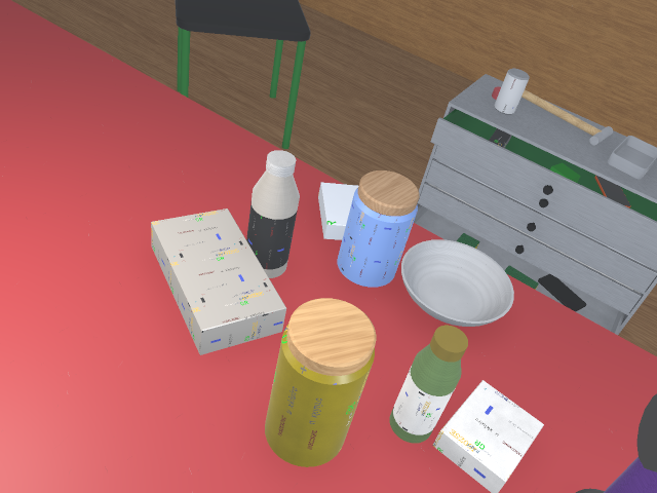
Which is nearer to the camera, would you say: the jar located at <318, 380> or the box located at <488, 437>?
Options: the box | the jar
the jar
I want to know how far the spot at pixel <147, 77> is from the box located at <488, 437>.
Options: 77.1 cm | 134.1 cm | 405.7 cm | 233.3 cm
77.1 cm
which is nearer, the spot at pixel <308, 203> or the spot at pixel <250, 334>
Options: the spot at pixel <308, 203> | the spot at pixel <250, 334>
the spot at pixel <250, 334>
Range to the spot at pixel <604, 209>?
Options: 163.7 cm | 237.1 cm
163.7 cm
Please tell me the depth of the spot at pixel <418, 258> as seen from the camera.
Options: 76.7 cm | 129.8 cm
76.7 cm
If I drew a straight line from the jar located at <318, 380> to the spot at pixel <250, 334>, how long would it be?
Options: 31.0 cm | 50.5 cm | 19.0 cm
19.0 cm
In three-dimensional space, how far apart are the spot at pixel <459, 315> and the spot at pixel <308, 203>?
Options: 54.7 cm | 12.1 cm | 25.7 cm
25.7 cm
